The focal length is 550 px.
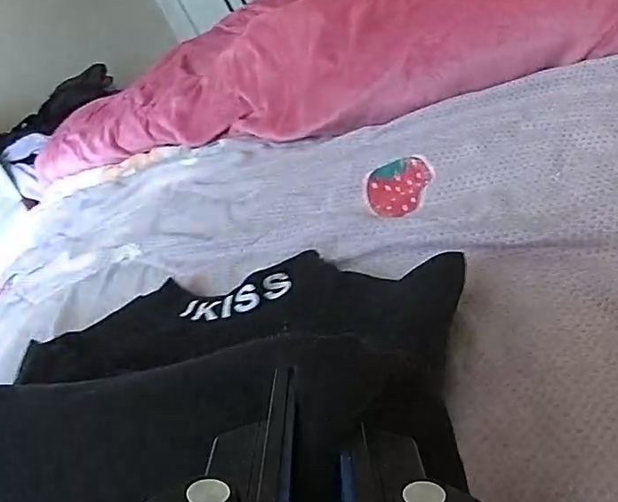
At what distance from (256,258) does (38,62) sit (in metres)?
2.53

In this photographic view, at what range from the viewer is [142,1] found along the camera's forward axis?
3218 millimetres

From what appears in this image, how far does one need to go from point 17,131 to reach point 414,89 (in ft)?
6.55

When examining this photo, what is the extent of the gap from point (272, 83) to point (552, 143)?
383 mm

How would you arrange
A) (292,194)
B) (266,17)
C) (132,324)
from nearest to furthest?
(132,324) < (292,194) < (266,17)

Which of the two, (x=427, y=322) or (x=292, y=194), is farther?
(x=292, y=194)

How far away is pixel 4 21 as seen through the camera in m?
2.20

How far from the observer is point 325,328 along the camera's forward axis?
332 millimetres

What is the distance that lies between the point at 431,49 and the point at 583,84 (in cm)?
14.6

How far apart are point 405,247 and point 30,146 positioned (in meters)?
1.91

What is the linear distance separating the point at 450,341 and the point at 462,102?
280 mm

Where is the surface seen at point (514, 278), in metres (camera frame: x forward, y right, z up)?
(0.296, 0.117, -0.016)

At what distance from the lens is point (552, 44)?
17.07 inches

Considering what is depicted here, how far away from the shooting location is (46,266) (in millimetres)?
672

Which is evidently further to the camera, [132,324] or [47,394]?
[132,324]

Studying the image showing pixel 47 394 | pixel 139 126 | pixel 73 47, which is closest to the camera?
pixel 47 394

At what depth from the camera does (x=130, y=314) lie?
1.448 ft

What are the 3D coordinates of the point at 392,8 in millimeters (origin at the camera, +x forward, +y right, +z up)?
(527, 87, 254)

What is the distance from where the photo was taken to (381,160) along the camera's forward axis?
47.9 centimetres

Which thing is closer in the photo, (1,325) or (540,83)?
(540,83)

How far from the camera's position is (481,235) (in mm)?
336

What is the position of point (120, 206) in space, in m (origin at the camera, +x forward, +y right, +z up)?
(0.706, -0.255, 0.060)

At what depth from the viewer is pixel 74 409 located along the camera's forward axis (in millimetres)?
180
